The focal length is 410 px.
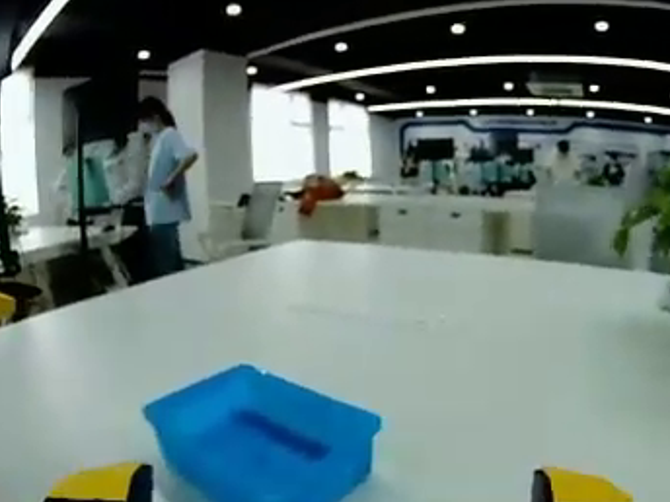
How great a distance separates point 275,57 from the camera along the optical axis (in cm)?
459.5

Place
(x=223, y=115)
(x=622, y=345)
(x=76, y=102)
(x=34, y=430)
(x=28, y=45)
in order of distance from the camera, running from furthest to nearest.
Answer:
(x=223, y=115), (x=28, y=45), (x=76, y=102), (x=622, y=345), (x=34, y=430)

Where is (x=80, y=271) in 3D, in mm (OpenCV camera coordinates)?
(-1498, 103, 2095)

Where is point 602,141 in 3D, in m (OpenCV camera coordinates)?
(3.315, -1.414, 4.208)

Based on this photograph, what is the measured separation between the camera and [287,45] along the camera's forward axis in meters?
3.937

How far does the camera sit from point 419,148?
498.6 centimetres

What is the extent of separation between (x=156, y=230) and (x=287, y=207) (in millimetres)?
1250

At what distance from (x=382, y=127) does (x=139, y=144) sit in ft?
12.218

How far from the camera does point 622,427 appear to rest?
0.992 ft

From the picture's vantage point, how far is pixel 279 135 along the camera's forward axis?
5.172 meters

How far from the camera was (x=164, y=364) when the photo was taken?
48.8 centimetres

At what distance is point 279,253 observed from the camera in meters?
1.188

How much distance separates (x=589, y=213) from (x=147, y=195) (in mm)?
2231

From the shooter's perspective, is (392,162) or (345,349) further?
(392,162)

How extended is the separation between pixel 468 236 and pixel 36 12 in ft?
11.859

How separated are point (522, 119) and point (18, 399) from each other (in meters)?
5.523

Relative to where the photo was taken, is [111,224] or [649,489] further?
[111,224]

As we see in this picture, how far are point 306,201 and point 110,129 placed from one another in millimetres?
1752

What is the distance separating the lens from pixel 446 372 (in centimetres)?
45.6

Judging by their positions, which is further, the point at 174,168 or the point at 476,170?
the point at 476,170

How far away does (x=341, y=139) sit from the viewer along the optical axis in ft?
17.230

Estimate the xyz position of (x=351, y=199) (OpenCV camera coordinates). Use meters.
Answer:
(0.139, -0.434, 3.446)

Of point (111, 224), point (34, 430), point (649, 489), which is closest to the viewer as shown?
point (649, 489)
